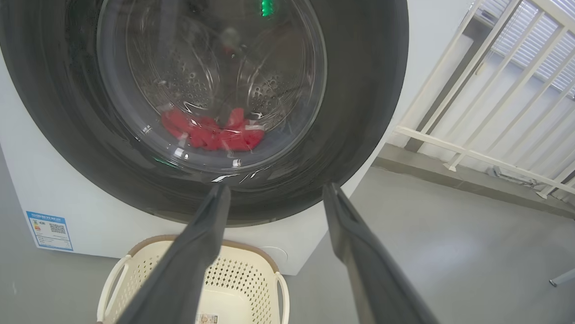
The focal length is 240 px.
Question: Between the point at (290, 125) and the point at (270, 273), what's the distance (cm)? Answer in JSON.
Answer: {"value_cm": 29.9}

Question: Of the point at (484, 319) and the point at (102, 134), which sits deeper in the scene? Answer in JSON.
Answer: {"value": "point at (484, 319)"}

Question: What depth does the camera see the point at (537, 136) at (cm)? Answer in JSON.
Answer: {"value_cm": 153.0}

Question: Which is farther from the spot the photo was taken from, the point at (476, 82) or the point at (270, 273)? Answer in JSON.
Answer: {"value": "point at (476, 82)"}

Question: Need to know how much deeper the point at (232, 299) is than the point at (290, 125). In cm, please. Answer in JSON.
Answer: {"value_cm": 14.0}

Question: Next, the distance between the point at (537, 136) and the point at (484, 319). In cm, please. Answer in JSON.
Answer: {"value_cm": 140.7}

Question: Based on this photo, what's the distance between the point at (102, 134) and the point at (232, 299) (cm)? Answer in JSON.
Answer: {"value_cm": 42.5}

